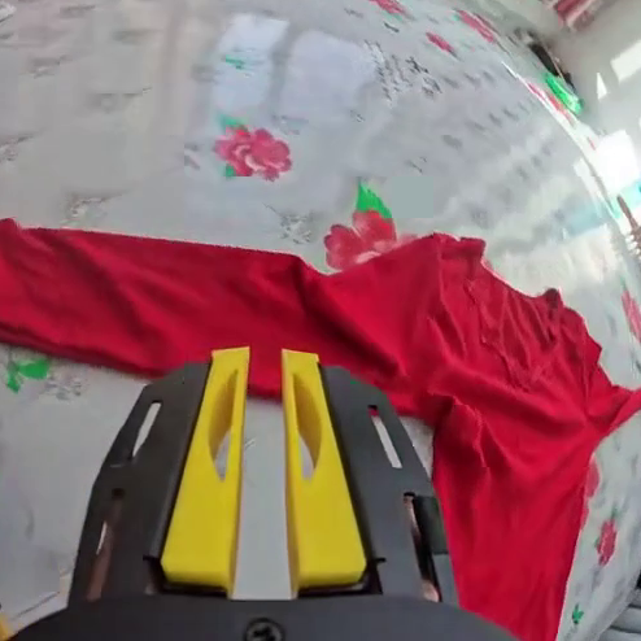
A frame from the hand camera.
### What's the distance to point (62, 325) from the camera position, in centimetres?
24.4

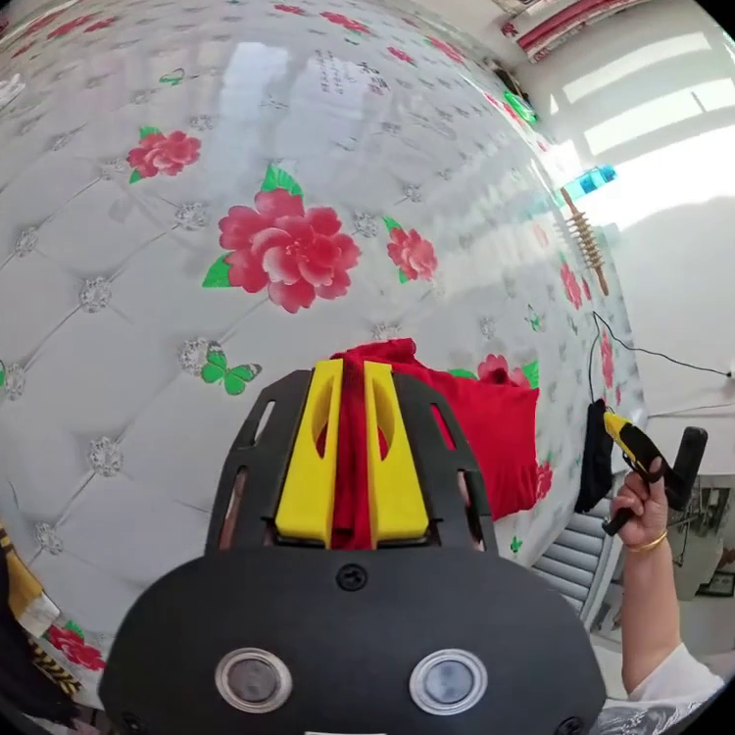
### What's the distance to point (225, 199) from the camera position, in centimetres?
21.6

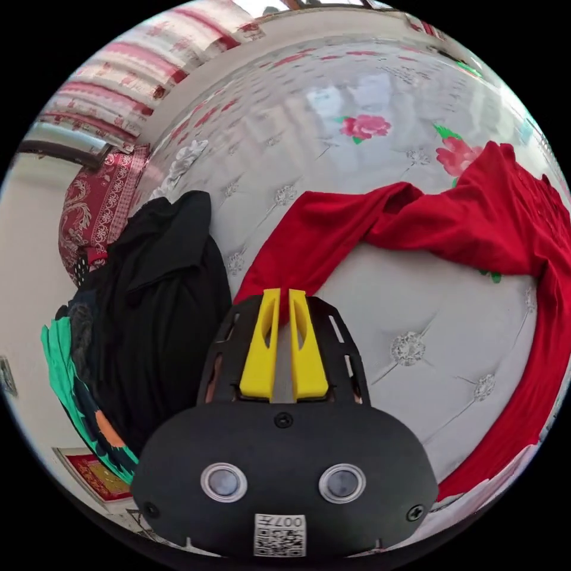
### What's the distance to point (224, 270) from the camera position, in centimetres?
23.8

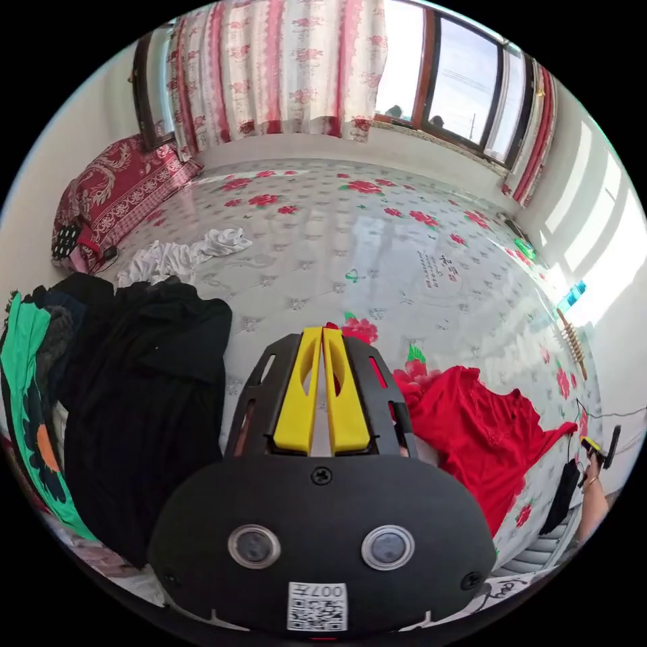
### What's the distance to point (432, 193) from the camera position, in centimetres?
111.8

